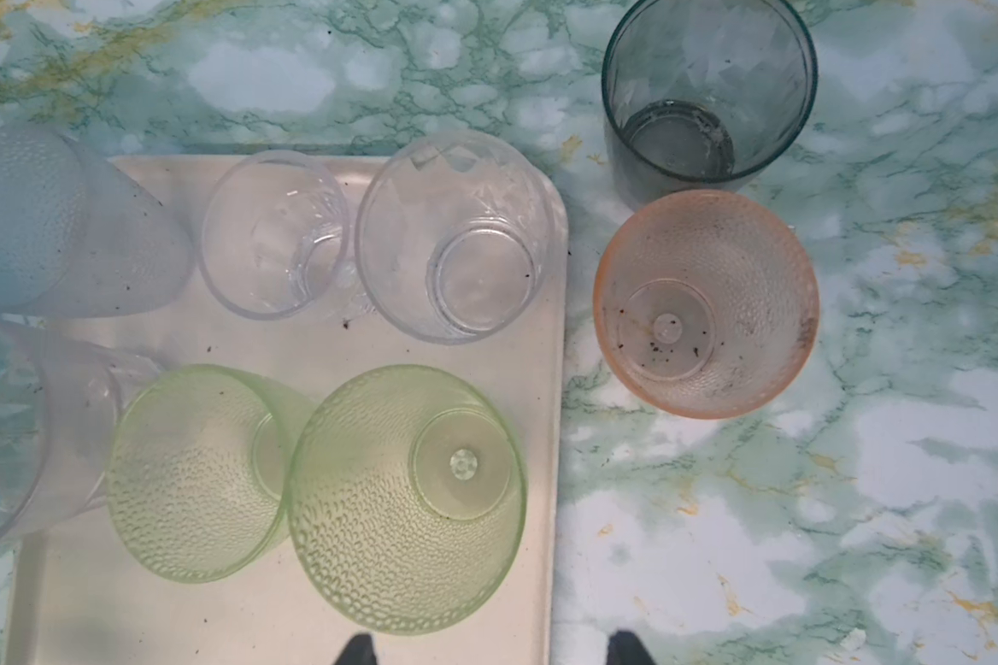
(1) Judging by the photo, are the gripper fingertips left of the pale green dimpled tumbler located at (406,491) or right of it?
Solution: right
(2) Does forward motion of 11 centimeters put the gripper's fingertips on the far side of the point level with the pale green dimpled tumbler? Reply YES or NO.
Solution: YES
